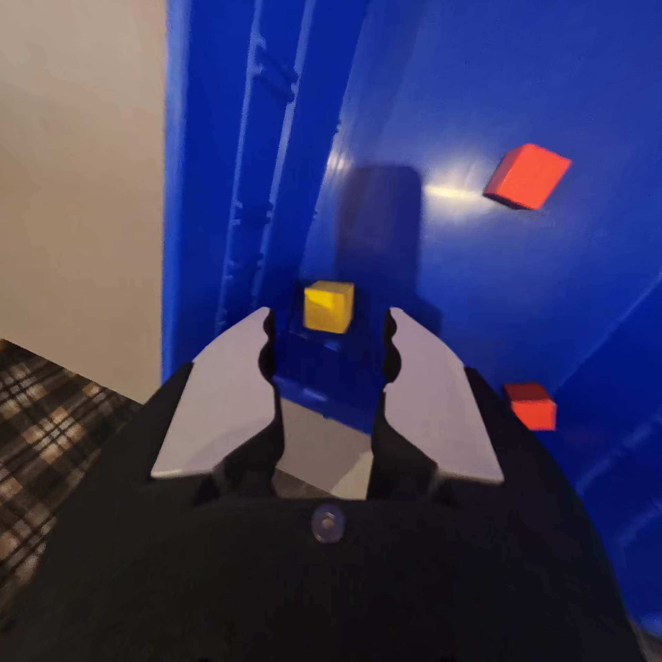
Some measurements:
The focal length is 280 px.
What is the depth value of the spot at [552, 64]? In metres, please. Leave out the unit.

0.120

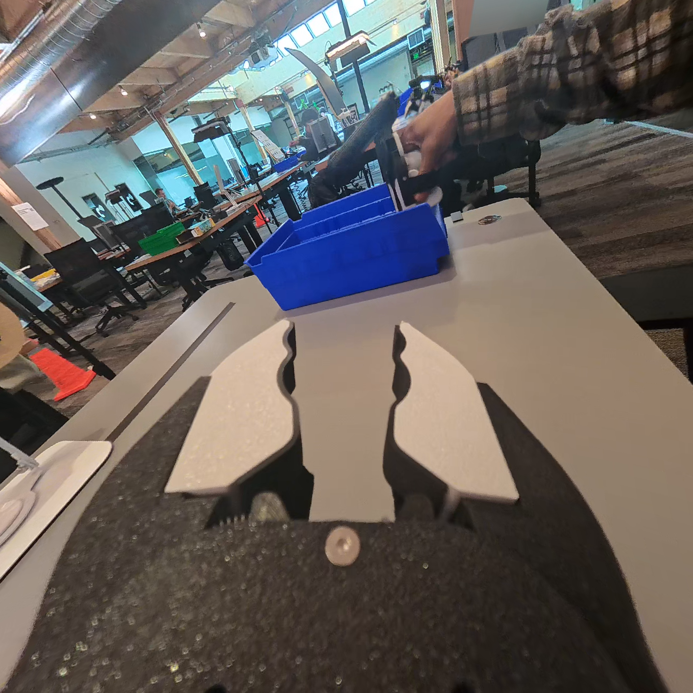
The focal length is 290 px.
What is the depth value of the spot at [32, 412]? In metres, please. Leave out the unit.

0.922

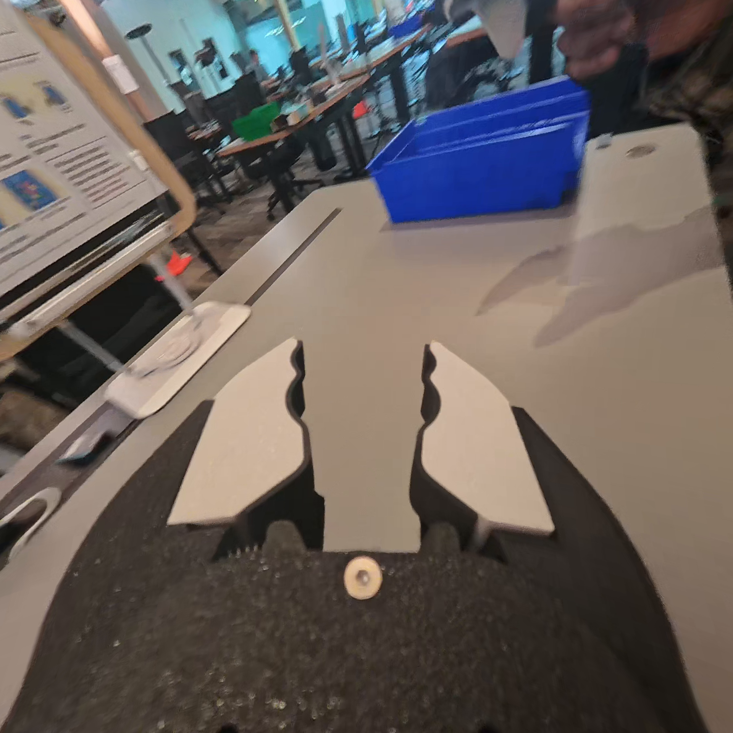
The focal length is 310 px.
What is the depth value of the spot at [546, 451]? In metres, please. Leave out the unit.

0.078

